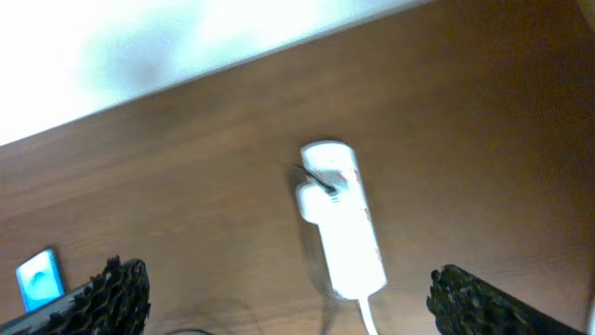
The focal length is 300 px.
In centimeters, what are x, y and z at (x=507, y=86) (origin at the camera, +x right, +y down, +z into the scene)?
(30.0, -11.3, 42.2)

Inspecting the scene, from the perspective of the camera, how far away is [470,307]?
0.256 feet

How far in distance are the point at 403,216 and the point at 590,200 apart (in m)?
0.225

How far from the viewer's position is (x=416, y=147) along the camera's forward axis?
43.1cm

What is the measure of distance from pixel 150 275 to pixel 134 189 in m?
0.148

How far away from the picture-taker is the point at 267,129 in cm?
48.6

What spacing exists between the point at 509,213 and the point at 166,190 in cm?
50.5

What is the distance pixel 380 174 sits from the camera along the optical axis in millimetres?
434

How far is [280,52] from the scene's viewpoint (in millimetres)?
511

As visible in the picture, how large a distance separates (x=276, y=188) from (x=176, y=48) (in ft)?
0.863

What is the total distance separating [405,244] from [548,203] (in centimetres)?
18.6

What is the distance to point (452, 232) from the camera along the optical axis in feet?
1.307

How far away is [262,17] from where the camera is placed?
44.2 cm

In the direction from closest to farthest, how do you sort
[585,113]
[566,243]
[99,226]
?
1. [566,243]
2. [585,113]
3. [99,226]

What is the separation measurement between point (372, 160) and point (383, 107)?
8.3cm

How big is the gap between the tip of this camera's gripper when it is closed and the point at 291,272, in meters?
0.357

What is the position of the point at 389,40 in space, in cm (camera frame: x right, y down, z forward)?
(14.9, -19.9, 47.4)

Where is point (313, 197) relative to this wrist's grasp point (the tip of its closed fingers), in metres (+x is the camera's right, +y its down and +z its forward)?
(0.025, 0.006, 0.294)

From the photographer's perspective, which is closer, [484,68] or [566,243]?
[566,243]

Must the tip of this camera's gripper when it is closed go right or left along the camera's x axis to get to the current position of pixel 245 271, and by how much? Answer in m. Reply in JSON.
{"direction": "left", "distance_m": 0.072}

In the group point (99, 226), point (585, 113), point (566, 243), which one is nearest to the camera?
point (566, 243)

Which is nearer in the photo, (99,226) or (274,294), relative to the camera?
(274,294)

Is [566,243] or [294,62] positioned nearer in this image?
[566,243]

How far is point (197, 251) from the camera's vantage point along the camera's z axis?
468mm

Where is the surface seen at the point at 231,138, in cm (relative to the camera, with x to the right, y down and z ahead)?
(-10.5, -4.6, 49.7)

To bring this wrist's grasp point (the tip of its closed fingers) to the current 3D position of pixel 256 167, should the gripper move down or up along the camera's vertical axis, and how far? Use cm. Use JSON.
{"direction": "up", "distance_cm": 3.2}

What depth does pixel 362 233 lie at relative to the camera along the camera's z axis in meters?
0.399
